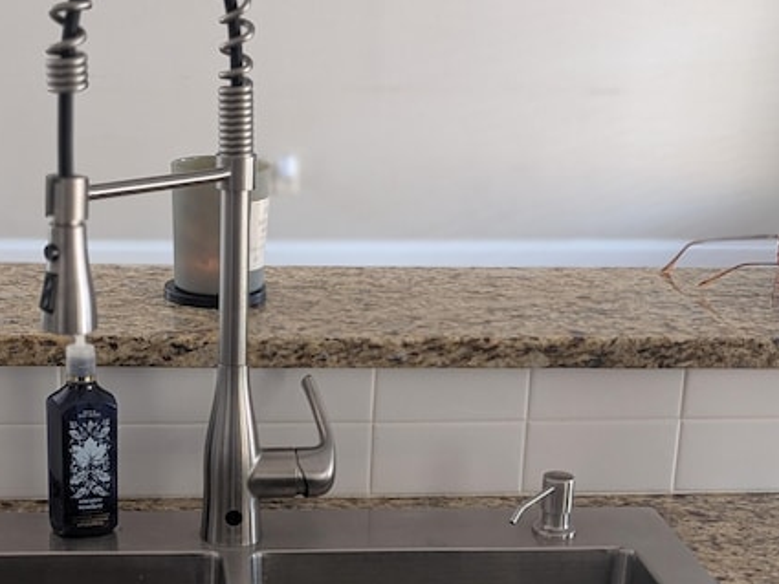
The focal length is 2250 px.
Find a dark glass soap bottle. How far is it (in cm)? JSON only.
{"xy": [81, 449], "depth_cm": 203.9}
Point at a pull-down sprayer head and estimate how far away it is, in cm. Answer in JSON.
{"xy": [68, 260], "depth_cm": 184.6}
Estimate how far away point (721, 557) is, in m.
2.08
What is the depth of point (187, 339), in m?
2.13
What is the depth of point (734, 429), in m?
2.20
